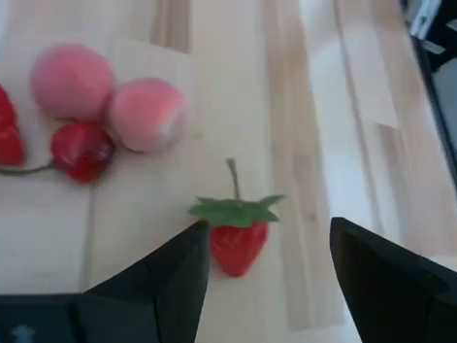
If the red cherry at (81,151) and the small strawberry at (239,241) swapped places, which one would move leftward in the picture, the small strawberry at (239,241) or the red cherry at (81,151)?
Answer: the small strawberry
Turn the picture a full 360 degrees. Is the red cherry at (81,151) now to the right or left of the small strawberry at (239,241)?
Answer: left
